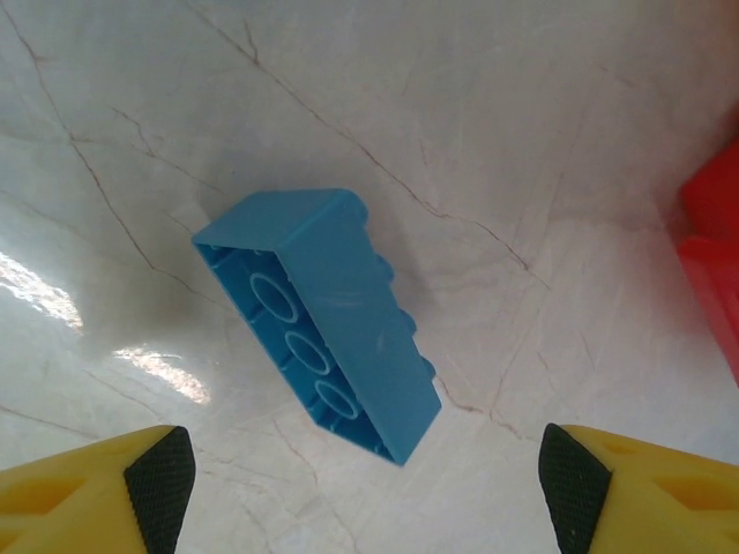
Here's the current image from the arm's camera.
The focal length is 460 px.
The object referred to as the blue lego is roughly 2.7 inches long.
